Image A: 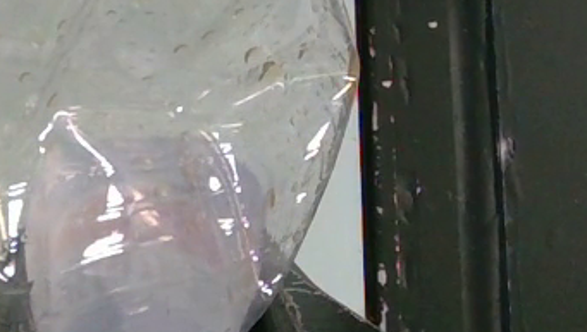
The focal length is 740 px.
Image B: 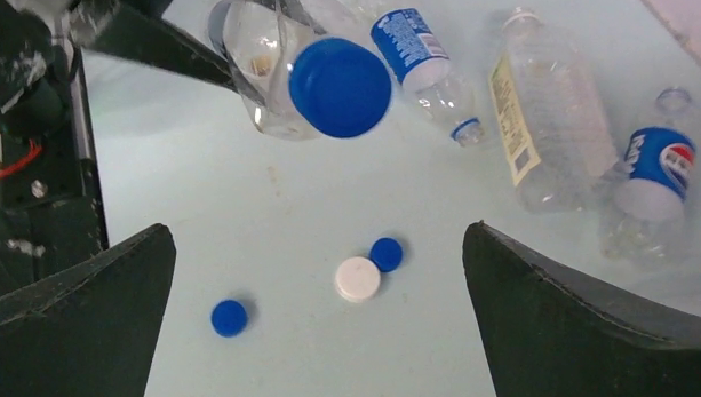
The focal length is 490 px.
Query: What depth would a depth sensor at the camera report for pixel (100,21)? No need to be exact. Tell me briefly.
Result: Close to 0.15 m.
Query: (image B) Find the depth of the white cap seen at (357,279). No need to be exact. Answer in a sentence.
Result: It's roughly 0.44 m from the lens.
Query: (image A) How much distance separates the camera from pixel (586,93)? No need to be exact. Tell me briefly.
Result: Close to 0.39 m.
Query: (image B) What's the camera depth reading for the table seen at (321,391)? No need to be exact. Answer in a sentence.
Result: I'd estimate 0.41 m.
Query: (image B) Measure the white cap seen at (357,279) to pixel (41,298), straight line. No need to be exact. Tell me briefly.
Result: Around 0.37 m.
